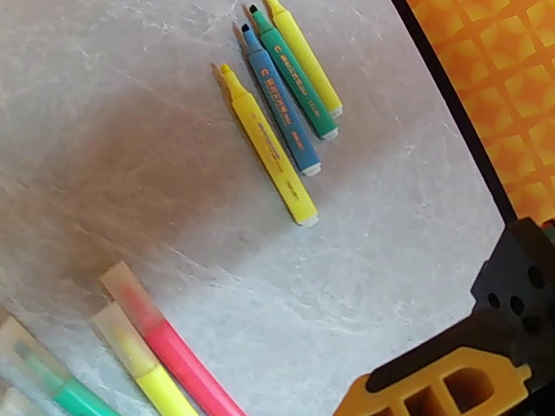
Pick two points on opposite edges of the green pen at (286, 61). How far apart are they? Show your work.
True size ≈ 12.4 cm
Edge pixels: (252, 5), (332, 138)
Size in pixels = √((332 - 252)² + (138 - 5)²) = 155 px
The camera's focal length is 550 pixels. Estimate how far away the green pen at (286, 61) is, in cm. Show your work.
Distance = focal length × true size / size in pixels = 550 × 12.4 / 155 = 44.0 cm
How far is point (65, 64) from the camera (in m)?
0.262
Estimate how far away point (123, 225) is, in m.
0.262
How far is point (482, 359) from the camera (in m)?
0.132
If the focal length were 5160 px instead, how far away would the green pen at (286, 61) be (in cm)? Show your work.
Distance = focal length × true size / size in pixels = 5160 × 12.4 / 155 = 412.8 cm
